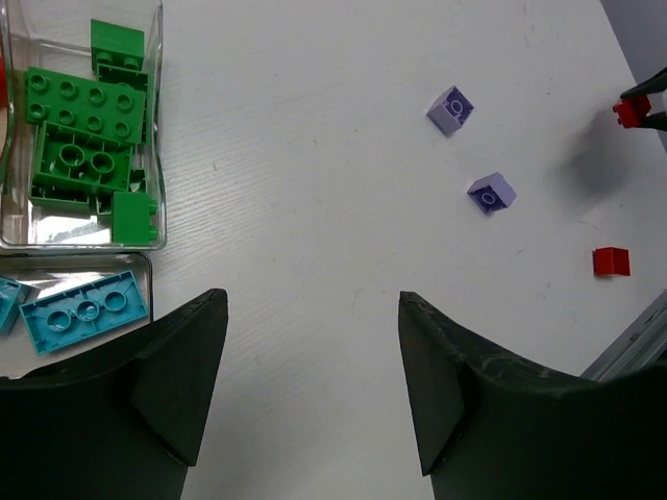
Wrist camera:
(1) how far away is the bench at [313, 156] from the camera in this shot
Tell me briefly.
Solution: Looking through the camera, the bench at [313, 156] is about 0.35 metres away.
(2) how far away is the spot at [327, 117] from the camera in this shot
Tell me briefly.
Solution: Looking through the camera, the spot at [327, 117] is about 0.36 metres away.
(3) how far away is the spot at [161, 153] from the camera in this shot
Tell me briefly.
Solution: Looking through the camera, the spot at [161, 153] is about 0.30 metres away.
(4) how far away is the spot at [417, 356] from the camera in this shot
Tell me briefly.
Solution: Looking through the camera, the spot at [417, 356] is about 0.12 metres away.
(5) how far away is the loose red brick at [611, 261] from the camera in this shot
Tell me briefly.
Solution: Looking through the camera, the loose red brick at [611, 261] is about 0.47 metres away.
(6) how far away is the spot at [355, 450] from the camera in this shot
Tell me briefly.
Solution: Looking through the camera, the spot at [355, 450] is about 0.33 metres away.
